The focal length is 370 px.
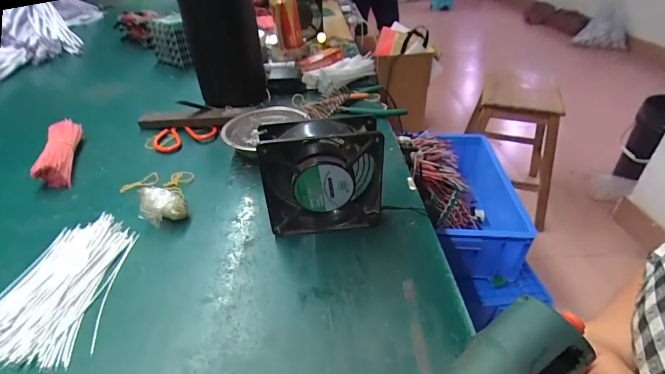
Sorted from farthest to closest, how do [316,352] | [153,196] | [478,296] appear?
[478,296] → [153,196] → [316,352]

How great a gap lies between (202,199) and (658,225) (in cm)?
178.5

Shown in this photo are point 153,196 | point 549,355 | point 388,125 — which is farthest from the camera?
point 388,125

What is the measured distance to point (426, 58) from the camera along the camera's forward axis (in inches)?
77.29

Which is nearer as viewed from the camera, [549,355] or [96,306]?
[549,355]

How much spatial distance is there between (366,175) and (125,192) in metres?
0.32

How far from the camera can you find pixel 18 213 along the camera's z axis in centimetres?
45.5

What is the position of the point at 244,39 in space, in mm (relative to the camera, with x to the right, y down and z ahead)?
(-161, -271, 675)

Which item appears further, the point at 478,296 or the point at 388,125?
the point at 478,296

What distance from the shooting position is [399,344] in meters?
0.30

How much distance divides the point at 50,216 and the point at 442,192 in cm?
91.6

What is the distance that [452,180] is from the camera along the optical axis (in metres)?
1.08

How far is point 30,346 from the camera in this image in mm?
299

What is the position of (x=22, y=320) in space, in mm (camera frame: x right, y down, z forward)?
(-267, 115, 315)

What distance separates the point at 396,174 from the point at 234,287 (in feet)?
0.81

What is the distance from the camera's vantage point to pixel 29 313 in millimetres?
321

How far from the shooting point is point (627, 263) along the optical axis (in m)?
1.48

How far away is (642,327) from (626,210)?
1.72 metres

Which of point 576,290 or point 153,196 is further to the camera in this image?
point 576,290

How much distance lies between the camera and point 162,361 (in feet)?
0.95

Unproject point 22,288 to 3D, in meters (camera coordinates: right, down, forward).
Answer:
(-0.294, 0.096, 0.347)

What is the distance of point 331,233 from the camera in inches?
15.94

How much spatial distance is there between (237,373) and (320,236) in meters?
0.16
